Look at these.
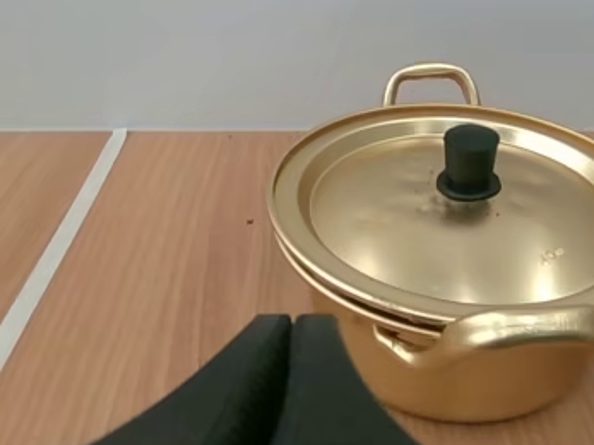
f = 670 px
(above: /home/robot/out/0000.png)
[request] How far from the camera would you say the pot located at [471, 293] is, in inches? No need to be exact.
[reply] It's about 9 inches away.
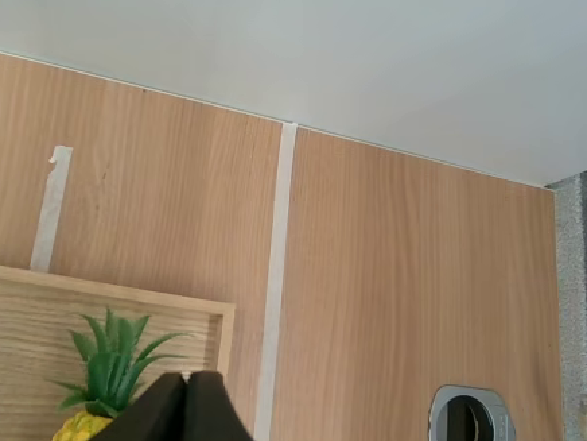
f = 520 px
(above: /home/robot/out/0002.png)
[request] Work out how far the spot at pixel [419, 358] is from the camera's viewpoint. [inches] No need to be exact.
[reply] The depth is 16 inches.
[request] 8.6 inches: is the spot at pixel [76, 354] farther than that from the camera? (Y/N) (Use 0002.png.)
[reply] Y.
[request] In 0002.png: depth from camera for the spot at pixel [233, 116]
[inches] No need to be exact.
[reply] The depth is 16 inches.
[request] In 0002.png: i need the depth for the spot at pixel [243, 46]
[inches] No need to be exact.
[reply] 13 inches from the camera.
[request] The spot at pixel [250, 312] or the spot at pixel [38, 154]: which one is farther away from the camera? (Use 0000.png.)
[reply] The spot at pixel [38, 154], it's more distant.
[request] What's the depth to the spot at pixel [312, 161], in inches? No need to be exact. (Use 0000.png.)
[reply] Estimated at 12 inches.
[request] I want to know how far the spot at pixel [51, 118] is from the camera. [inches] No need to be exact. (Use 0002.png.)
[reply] About 14 inches.
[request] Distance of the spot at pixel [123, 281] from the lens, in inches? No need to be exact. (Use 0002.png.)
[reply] The depth is 14 inches.
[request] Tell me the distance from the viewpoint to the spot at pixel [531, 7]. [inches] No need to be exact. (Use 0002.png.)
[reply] Close to 11 inches.
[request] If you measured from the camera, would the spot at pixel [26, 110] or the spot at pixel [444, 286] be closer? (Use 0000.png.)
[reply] The spot at pixel [444, 286] is closer to the camera.
